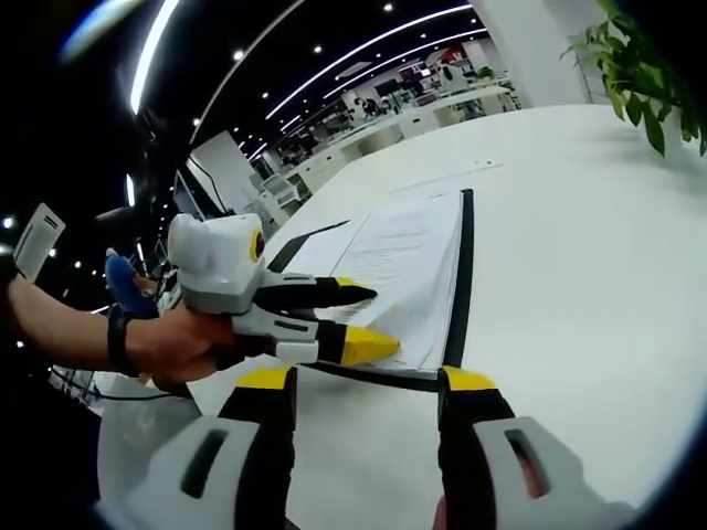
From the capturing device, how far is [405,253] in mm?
291

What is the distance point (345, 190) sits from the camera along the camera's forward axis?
730mm

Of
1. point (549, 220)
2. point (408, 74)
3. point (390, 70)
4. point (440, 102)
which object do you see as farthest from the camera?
point (390, 70)

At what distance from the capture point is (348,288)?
0.251 m

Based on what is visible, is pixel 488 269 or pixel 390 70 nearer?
pixel 488 269

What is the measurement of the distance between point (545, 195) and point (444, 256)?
0.607 ft

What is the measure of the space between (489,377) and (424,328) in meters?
0.071

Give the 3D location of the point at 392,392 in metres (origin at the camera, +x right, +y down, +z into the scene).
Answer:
(0.026, 0.102, 0.174)

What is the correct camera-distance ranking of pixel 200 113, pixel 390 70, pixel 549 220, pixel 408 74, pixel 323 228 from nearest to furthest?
pixel 549 220 → pixel 323 228 → pixel 200 113 → pixel 408 74 → pixel 390 70

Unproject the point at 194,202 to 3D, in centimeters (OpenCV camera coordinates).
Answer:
(-45.6, -18.5, 49.9)

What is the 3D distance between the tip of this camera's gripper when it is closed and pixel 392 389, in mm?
68

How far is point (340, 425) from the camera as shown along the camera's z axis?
171 millimetres

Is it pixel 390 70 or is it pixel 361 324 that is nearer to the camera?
pixel 361 324

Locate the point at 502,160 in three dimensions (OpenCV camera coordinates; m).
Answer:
(0.281, -0.220, 0.370)

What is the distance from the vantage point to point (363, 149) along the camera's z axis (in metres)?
2.994

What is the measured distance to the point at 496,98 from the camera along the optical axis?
120.35 inches

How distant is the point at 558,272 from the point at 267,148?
237.78 inches

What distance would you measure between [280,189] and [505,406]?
3.554 meters

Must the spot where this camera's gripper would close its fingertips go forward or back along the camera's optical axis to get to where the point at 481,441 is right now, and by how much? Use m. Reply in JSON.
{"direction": "back", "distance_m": 0.078}

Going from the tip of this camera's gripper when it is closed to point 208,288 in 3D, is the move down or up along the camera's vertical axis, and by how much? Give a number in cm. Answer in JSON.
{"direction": "up", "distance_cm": 4.8}

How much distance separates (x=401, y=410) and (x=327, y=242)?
363mm

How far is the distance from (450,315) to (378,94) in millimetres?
6196

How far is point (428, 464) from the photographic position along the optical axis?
0.114m

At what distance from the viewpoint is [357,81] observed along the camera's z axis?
14.927 ft

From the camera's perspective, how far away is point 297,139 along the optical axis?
15.595 feet

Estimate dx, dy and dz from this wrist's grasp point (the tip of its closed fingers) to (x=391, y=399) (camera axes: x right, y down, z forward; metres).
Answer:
(0.020, 0.044, 0.045)

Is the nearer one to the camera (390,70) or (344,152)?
(344,152)
